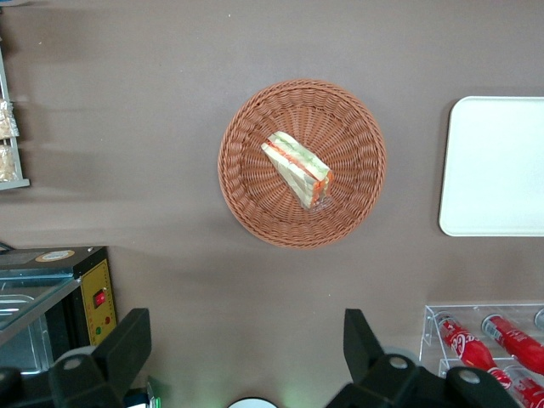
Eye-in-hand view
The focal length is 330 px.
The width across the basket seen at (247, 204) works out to 29.5 cm.
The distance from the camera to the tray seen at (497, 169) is 62.9 cm.
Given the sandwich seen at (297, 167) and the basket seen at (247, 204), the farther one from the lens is the basket.
